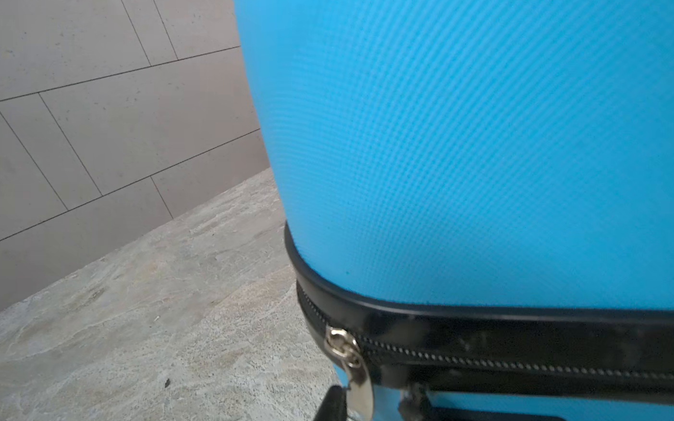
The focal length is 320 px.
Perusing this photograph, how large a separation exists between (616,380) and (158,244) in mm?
462

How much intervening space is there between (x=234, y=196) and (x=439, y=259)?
0.470 metres

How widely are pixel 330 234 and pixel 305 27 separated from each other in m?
0.043

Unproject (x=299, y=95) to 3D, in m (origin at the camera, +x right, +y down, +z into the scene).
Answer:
(-0.007, -0.021, 0.065)

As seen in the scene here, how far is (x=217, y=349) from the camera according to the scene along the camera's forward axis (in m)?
0.259

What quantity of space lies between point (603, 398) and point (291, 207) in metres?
0.088

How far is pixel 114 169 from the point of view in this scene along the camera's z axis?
476 millimetres

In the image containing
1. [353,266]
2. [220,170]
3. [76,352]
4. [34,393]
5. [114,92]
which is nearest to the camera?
[353,266]

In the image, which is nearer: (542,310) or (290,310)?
(542,310)

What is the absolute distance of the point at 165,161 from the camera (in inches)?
20.46

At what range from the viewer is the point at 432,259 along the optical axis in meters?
0.071

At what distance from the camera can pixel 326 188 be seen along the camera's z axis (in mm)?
74

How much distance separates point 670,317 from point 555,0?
5.9 cm

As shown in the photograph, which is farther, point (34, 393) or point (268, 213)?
point (268, 213)

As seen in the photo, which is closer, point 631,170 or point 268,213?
point 631,170

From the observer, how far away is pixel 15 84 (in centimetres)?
40.0

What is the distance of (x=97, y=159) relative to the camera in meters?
0.461

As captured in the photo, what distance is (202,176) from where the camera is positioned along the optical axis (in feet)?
1.845

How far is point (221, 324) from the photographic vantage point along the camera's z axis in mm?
283

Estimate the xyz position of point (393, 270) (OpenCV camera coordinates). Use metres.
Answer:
(0.014, 0.014, 0.077)

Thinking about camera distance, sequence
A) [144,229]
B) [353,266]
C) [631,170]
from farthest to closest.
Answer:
[144,229]
[353,266]
[631,170]

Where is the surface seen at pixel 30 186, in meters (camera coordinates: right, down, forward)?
(-0.359, -0.027, 0.421)

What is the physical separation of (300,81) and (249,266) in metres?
0.300
